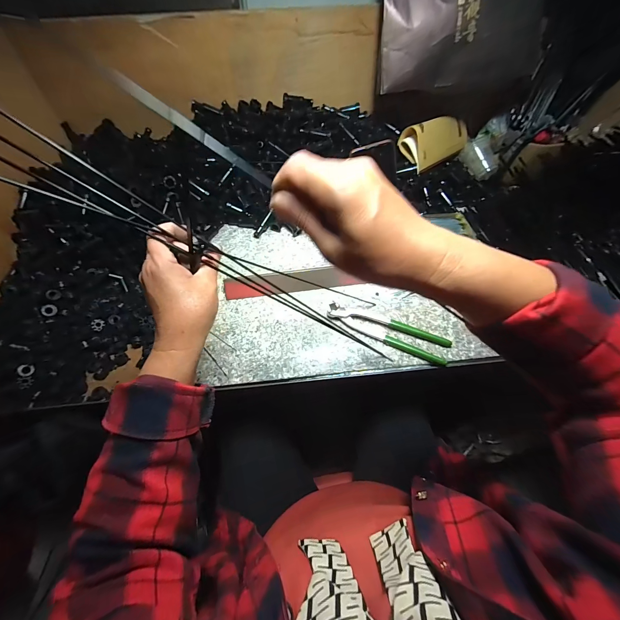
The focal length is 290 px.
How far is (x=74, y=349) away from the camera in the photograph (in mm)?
459

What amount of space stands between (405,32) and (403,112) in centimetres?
16.6

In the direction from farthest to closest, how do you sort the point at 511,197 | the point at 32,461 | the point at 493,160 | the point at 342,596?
the point at 493,160 → the point at 511,197 → the point at 32,461 → the point at 342,596

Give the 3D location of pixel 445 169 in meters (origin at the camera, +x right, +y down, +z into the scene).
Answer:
(0.334, -0.347, 0.714)

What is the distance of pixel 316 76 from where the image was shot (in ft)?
2.052

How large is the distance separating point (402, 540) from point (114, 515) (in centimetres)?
24.6

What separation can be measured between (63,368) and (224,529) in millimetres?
353

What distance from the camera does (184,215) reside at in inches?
22.99

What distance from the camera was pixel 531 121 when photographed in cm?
63.1

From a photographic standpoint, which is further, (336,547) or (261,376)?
(261,376)

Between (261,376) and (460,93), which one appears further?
(460,93)

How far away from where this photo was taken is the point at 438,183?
2.240 feet

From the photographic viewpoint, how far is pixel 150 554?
0.237m

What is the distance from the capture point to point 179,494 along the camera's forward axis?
0.872ft

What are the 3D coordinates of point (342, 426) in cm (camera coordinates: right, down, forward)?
(7.0, 25.6, 63.3)

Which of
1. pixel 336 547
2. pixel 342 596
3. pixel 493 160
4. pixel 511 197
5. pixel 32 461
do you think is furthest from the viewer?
pixel 493 160

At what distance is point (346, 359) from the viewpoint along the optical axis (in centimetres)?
45.2

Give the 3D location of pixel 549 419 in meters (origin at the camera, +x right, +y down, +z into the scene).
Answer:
(0.217, 0.099, 0.262)

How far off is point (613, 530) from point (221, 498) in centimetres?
54.0

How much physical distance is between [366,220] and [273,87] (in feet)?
2.109

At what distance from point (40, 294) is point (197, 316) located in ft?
1.277

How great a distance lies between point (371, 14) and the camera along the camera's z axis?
0.548 meters

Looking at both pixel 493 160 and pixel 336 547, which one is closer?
pixel 336 547
